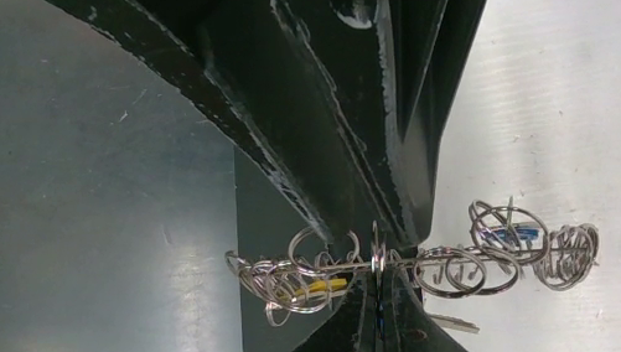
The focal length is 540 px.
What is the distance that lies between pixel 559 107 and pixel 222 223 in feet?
0.80

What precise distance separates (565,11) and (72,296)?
16.14 inches

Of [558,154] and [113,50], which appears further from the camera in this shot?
[113,50]

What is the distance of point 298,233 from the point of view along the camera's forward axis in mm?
371

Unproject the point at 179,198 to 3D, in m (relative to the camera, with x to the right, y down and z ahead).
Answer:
(-0.095, 0.018, 0.412)

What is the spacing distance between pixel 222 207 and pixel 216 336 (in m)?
0.09

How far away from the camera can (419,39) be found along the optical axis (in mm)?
115

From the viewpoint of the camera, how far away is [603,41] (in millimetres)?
318

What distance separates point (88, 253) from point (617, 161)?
383 mm

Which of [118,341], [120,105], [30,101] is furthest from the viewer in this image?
[30,101]

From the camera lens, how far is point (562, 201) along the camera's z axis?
0.31 metres

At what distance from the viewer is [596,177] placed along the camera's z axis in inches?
12.01

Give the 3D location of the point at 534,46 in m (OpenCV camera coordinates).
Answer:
(0.144, -0.083, 0.334)

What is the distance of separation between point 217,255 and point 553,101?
0.25 meters

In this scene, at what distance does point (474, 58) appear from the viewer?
1.139ft

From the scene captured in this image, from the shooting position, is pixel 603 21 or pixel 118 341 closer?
pixel 603 21

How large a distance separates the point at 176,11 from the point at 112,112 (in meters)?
0.37

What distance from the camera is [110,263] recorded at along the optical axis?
1.390 ft

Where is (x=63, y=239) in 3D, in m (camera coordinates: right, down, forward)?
(-0.190, 0.051, 0.444)

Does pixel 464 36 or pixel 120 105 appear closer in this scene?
pixel 464 36

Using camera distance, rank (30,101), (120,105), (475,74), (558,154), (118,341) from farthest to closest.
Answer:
(30,101) → (120,105) → (118,341) → (475,74) → (558,154)

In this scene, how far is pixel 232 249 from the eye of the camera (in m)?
0.39

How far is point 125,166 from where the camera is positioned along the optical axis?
1.424 ft
